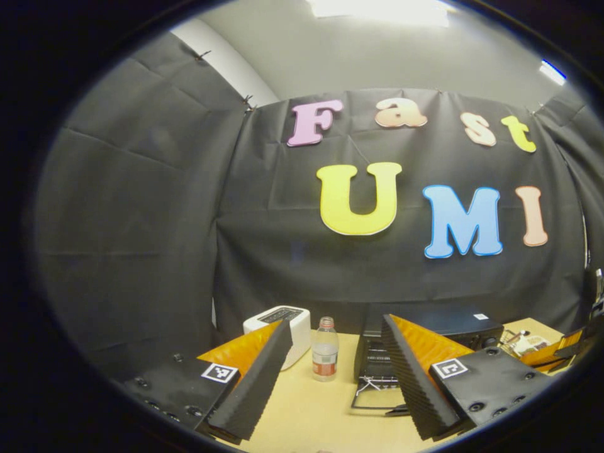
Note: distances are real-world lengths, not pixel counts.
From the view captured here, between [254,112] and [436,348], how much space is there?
4.926ft

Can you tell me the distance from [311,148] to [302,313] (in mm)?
842

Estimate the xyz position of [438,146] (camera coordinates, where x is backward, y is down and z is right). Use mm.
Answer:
(-707, -432, 615)

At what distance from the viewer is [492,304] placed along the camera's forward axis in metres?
0.479

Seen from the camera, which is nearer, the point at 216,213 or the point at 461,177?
the point at 461,177

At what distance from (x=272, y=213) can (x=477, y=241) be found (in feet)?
2.943

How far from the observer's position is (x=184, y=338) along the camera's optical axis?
619 mm

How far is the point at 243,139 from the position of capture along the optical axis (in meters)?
1.079

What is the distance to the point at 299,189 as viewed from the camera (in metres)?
0.892

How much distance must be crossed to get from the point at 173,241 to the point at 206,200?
27.1 cm

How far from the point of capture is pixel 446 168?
2.223 ft

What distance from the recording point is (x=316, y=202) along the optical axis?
2.769 feet

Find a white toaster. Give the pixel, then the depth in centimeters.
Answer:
[301, 331], 55.1 centimeters

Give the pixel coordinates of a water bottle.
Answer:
[324,357]

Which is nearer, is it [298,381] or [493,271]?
[298,381]

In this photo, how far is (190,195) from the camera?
78.1 cm

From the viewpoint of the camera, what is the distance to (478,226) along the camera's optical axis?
0.583m

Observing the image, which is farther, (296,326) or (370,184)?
(370,184)

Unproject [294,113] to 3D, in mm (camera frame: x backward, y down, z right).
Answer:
(-1067, -792, -71)
